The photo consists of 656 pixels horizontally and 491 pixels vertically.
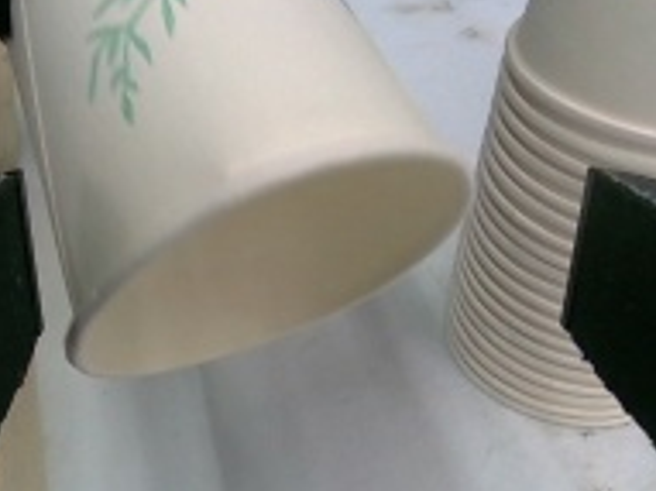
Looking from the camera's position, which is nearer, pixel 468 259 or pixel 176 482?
pixel 176 482

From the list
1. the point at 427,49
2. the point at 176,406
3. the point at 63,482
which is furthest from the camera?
the point at 427,49

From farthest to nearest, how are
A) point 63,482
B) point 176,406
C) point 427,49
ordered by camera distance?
point 427,49
point 176,406
point 63,482

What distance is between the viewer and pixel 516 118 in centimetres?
18.8

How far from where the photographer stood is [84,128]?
104 millimetres

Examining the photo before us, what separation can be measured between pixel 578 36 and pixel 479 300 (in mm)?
85

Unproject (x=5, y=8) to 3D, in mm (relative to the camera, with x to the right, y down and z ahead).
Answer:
(-56, -41, 123)

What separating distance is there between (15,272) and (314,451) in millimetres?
135

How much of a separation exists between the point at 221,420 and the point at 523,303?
9.2 cm

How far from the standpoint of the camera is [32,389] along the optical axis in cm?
22.1

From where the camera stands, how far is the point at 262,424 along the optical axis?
0.218 metres

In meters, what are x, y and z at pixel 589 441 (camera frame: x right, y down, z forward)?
(0.074, 0.056, 0.223)

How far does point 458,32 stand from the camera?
416 mm

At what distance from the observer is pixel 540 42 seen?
0.569 ft

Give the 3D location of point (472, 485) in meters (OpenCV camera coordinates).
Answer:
(0.039, 0.066, 0.209)

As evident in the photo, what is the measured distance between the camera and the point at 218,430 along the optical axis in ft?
0.708

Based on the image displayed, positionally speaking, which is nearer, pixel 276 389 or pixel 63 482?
pixel 63 482

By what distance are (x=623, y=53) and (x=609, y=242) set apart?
0.218ft

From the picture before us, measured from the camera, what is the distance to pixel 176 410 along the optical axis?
220mm

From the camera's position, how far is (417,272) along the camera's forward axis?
0.271m

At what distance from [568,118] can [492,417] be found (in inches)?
3.80

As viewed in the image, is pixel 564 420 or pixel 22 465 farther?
pixel 564 420

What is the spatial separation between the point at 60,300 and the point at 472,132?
0.637 feet
